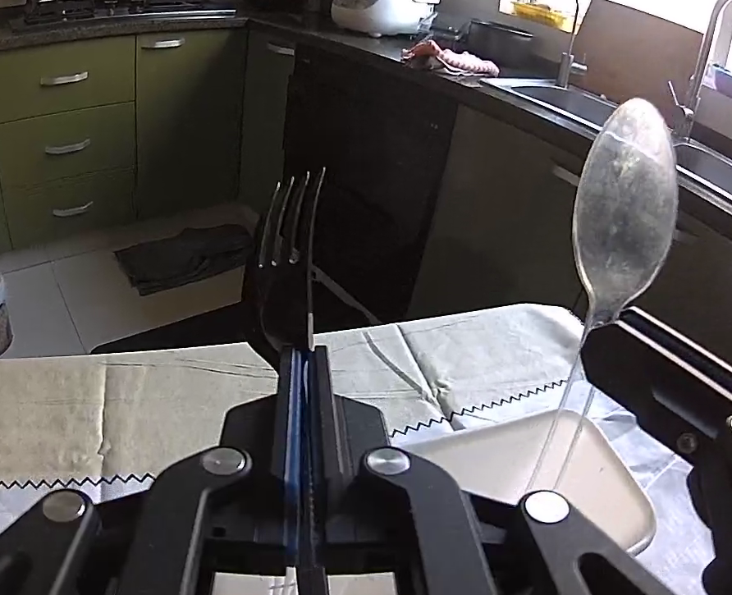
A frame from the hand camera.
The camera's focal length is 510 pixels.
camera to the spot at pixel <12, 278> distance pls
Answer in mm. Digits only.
1366
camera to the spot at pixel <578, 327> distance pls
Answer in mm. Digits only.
487
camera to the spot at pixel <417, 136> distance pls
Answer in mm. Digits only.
1109
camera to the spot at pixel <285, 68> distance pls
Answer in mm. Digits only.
1390
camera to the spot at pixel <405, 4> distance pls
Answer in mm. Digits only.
1289
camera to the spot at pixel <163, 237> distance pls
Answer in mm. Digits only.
1739
